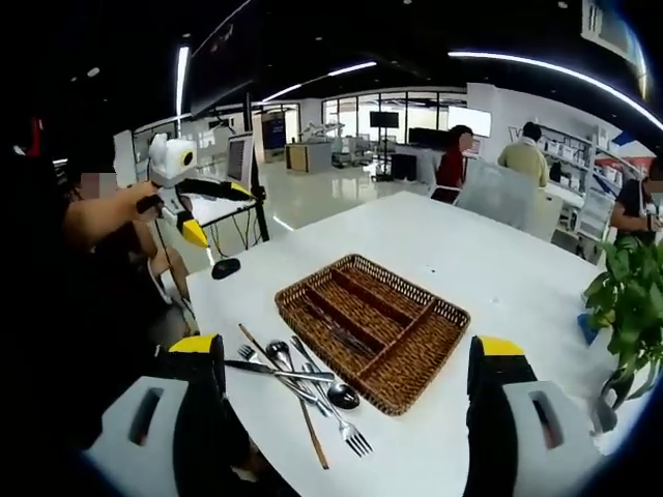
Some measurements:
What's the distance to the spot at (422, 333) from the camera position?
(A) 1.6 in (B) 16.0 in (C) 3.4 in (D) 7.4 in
B
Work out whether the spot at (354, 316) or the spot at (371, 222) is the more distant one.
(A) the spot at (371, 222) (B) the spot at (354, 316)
A
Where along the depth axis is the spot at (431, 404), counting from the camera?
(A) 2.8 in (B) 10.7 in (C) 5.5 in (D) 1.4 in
B
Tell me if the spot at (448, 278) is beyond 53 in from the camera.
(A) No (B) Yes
A
